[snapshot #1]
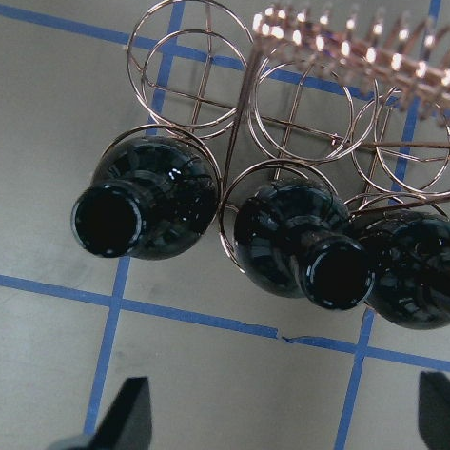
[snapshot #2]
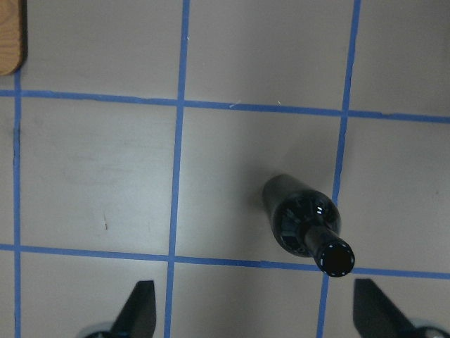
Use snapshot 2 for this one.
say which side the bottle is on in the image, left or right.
Right.
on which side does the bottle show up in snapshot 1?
Left.
